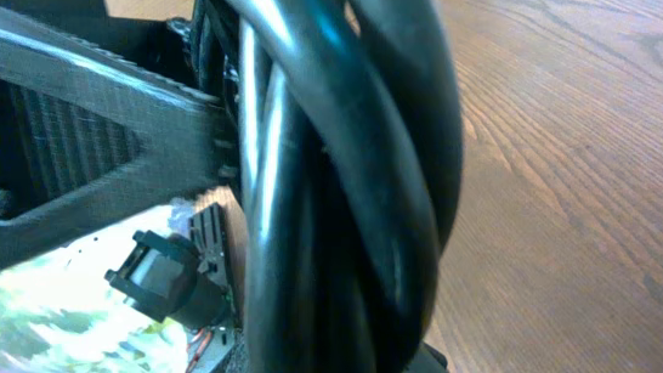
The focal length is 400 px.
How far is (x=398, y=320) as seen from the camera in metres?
0.070

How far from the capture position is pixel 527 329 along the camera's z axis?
371mm

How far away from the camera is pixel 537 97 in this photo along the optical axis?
534 millimetres

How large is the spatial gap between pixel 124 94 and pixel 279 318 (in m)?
0.059

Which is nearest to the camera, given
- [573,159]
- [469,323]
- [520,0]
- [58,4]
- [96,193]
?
[96,193]

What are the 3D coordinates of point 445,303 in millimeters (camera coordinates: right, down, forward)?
(118, 121, 418)

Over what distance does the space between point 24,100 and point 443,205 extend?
103 mm

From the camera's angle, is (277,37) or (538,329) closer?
(277,37)

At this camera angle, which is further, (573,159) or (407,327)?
(573,159)

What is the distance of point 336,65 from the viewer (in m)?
0.060

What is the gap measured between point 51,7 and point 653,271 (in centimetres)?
46.4

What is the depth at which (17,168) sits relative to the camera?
0.102 metres

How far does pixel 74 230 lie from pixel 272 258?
0.068 m

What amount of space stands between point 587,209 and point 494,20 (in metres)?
0.416

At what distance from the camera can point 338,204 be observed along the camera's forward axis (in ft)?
0.225

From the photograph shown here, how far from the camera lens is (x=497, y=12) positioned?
69.4 centimetres

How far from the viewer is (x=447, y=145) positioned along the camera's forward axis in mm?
69

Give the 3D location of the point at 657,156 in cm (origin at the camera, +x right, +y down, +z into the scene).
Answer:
(33.9, -3.2, 41.7)

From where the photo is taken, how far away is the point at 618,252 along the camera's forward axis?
1.238 feet

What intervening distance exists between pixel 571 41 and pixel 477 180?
27.4 centimetres

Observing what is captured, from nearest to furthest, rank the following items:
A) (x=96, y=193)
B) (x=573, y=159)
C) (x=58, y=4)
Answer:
1. (x=96, y=193)
2. (x=58, y=4)
3. (x=573, y=159)

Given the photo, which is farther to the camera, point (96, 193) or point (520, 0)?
point (520, 0)

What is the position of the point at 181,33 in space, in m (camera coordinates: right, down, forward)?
(-0.051, -0.052, 0.129)
